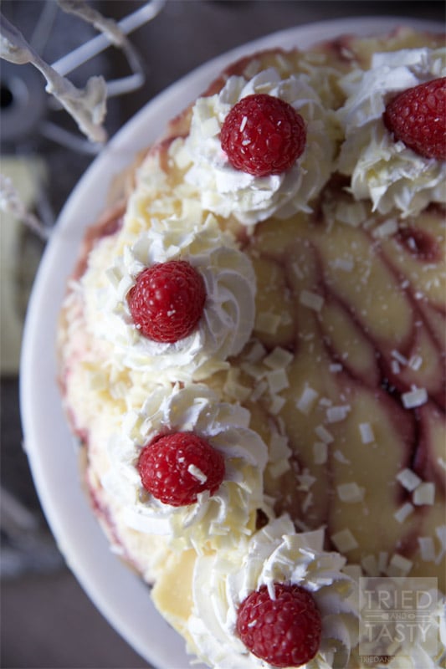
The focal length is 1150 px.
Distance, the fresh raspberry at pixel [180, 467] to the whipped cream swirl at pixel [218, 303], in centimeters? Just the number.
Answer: 4.6
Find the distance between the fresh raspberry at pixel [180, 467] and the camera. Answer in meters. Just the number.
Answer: 0.288
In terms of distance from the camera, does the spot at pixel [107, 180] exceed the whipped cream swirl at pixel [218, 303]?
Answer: Yes
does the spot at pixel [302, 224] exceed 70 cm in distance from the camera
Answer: No
